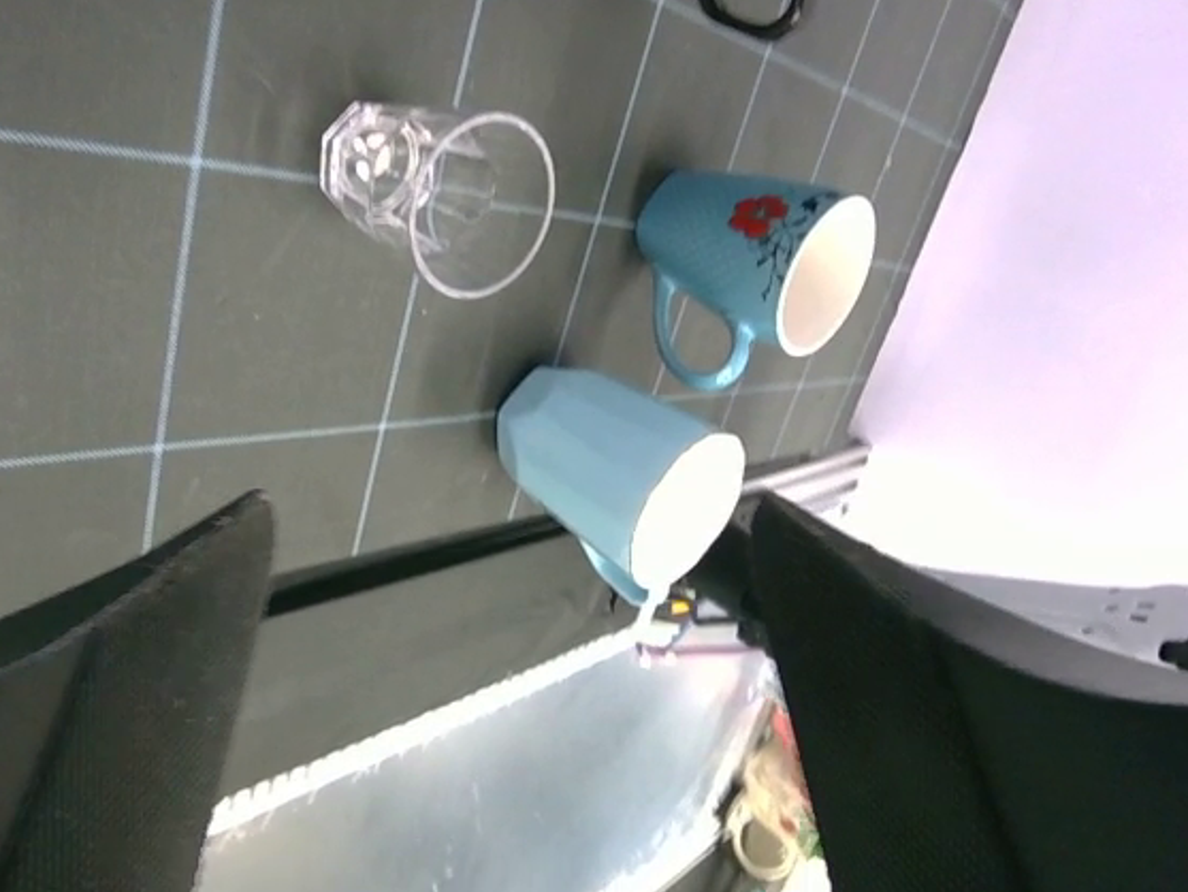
**Question:** What does the light blue mug seen at x=771, y=255 measure across? Reply in plain English.
**Answer:** About 107 mm across.

**Question:** How far does the camera sit from the light blue mug seen at x=771, y=255? Reply in plain English.
**Answer:** Maybe 387 mm.

